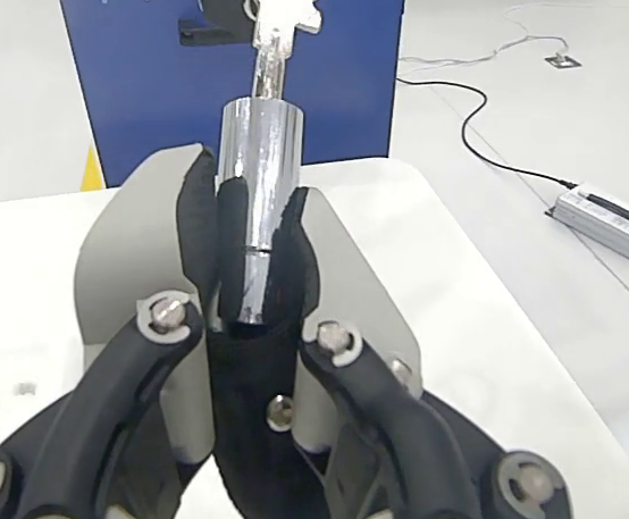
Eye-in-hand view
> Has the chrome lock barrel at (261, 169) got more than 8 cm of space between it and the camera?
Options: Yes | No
Yes
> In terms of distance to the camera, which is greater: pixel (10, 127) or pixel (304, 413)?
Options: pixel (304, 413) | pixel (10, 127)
pixel (10, 127)
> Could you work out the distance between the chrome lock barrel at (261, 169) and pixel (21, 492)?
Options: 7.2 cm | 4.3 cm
7.2 cm
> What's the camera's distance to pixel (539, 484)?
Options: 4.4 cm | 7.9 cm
7.9 cm
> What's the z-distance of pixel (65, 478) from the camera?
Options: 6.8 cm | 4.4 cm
6.8 cm
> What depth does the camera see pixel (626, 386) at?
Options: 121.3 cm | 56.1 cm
121.3 cm
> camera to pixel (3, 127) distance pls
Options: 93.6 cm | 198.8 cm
198.8 cm
